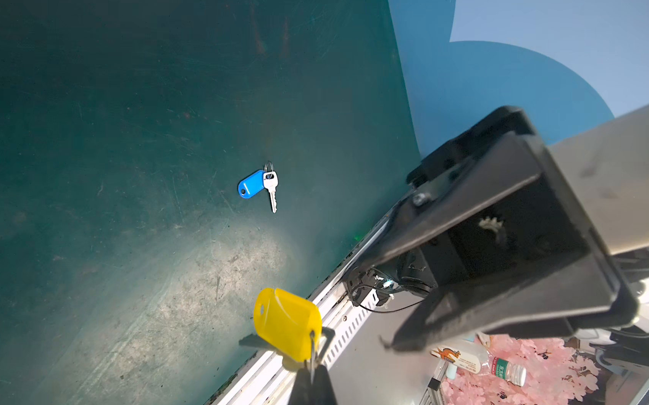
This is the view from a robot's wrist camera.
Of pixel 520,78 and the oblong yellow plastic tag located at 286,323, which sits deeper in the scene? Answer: Pixel 520,78.
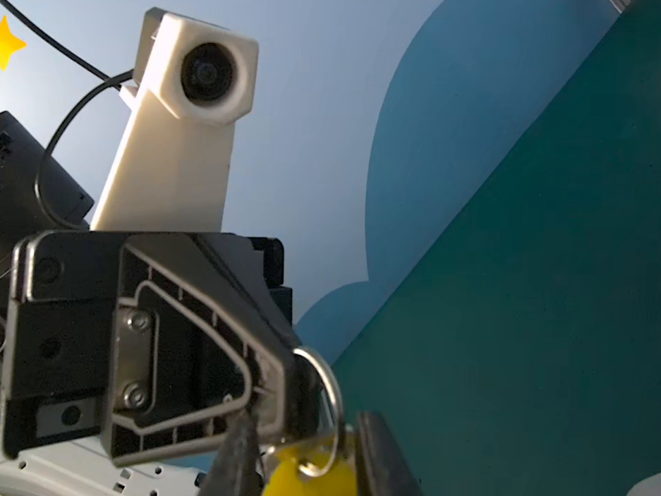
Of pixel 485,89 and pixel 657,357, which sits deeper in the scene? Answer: Pixel 485,89.
